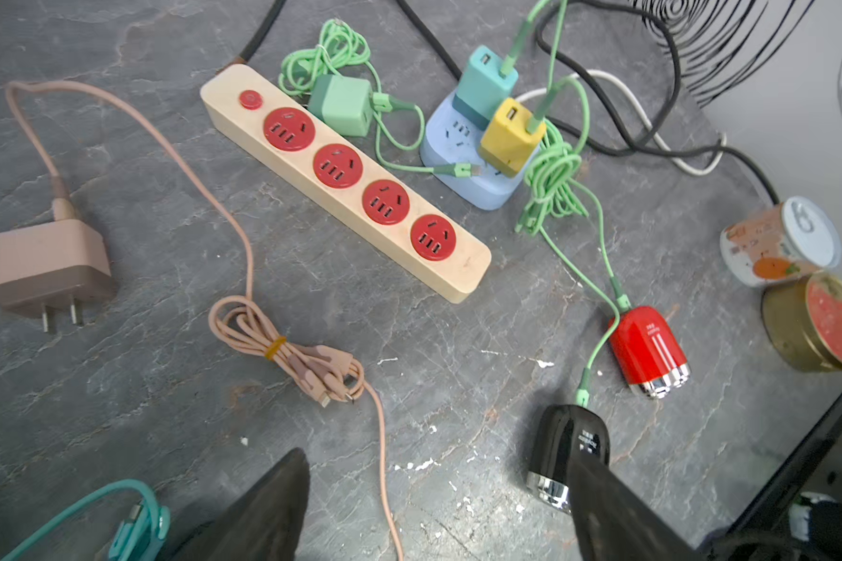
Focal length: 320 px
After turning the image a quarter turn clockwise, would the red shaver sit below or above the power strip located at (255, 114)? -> below
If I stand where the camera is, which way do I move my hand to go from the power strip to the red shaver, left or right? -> right
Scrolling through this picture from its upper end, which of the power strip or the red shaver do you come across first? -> the power strip
